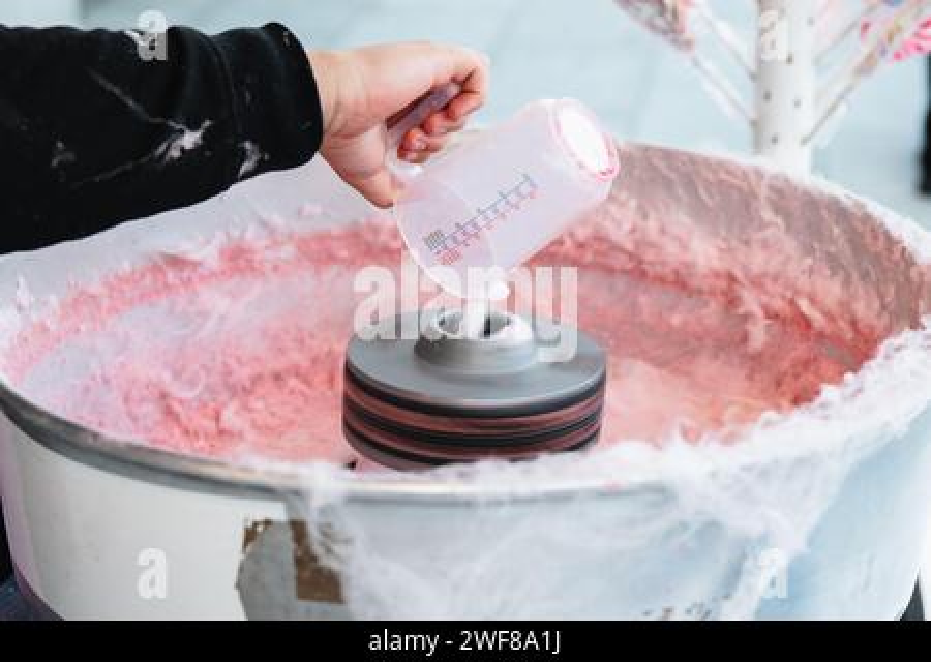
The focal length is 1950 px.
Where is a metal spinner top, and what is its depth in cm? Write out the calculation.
Position in the image: (470, 389)
Opposite edges: (344, 394), (603, 385)
Size in pixels = √((603 − 344)² + (394 − 385)²) = 259 px
True size ≈ 15.5 cm
Distance from the camera = focal length × true size / size in pixels = 1950 × 15.5 / 259 = 116.7 cm
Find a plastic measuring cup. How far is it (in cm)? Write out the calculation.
Position in the image: (503, 191)
Opposite edges: (410, 251), (601, 129)
Size in pixels = √((601 − 410)² + (251 − 129)²) = 227 px
True size ≈ 13.4 cm
Distance from the camera = focal length × true size / size in pixels = 1950 × 13.4 / 227 = 115.1 cm
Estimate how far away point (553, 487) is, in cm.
93.1
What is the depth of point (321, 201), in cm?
144.2
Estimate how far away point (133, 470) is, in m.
0.963
